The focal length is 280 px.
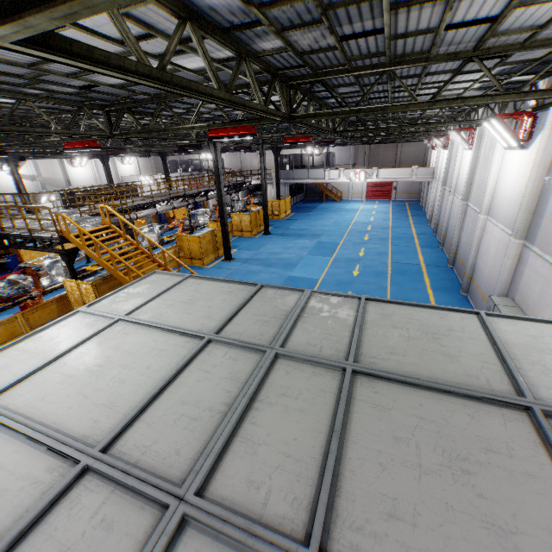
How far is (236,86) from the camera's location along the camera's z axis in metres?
8.80

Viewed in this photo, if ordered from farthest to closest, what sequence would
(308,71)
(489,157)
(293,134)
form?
(293,134) > (489,157) > (308,71)

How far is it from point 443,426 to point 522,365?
1.65 m

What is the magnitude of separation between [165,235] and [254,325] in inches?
1057

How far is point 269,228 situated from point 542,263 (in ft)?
76.5

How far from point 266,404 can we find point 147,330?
2540 mm

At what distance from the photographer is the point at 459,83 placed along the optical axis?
31.9 feet

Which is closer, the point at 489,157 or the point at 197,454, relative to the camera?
the point at 197,454

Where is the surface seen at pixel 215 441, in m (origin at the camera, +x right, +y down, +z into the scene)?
(-0.59, 1.60, 2.67)

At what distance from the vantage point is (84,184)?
40.1 meters

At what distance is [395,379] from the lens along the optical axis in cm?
333

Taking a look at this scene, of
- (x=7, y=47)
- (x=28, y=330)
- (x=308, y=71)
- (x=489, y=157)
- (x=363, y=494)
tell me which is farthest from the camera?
(x=489, y=157)

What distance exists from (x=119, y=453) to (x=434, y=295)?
15.3 m

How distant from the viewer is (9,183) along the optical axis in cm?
3216

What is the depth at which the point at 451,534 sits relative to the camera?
1992 millimetres

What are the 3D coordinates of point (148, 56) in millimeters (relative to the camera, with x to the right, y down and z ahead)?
(-2708, -4672, 5875)

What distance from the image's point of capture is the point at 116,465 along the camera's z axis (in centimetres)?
250

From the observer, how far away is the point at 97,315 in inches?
200

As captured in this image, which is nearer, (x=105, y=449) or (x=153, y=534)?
(x=153, y=534)

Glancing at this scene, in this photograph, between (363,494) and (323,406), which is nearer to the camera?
(363,494)

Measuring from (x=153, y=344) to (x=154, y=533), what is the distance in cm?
255

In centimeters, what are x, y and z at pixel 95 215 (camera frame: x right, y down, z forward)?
(-1159, -390, 1770)

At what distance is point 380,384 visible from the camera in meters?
3.30
